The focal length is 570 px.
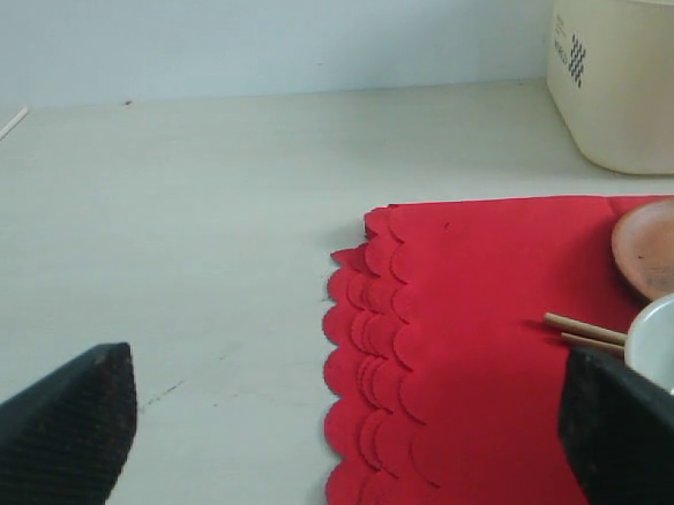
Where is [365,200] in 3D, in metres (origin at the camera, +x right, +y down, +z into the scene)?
(0.022, -0.040, 0.434)

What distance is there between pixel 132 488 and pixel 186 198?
0.792 ft

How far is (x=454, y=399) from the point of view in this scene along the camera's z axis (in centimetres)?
28.4

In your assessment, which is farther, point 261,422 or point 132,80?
point 132,80

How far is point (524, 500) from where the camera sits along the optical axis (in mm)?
243

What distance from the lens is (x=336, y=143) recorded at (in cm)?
51.1

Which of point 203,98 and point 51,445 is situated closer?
point 51,445

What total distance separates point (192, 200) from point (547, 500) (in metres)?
0.325

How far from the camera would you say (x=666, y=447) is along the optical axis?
0.085 m

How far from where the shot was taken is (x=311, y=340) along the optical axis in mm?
325

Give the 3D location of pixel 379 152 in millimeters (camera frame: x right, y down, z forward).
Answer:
(37, -87, 492)

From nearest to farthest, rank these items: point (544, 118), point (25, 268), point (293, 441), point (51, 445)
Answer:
1. point (51, 445)
2. point (293, 441)
3. point (25, 268)
4. point (544, 118)

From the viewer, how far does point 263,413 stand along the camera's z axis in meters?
0.290

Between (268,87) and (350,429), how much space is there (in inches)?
16.33

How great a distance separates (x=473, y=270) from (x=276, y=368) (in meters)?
0.138

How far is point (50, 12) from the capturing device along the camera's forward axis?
54.1cm

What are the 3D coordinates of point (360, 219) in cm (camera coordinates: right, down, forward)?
(1.7, -2.4, 41.4)

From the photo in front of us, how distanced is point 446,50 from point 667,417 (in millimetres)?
540

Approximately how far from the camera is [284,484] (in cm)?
26.0

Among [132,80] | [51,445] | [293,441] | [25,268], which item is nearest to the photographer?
[51,445]

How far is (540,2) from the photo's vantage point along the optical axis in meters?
0.543

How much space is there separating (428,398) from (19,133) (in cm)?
49.6

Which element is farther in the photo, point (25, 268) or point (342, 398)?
point (25, 268)
